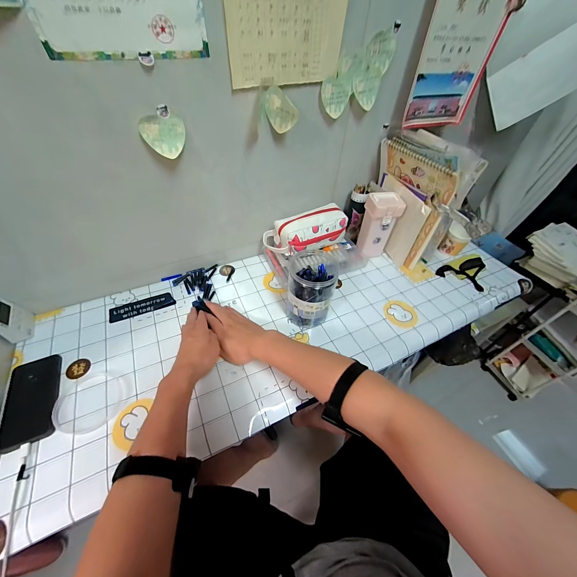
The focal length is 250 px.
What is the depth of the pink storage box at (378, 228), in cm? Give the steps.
Endpoints: (391, 192), (366, 257)
Real size ≈ 19.4 cm
Size in the image = √((391 − 366)² + (257 − 192)²) = 70 px
Distance = focal length × real size / size in the image = 250 × 19.4 / 70 = 69.3 cm
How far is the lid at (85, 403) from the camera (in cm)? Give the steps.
Endpoints: (60, 432), (119, 376)
Real size ≈ 14.3 cm
Size in the image = √((119 − 60)² + (432 − 376)²) = 81 px
Distance = focal length × real size / size in the image = 250 × 14.3 / 81 = 44.1 cm
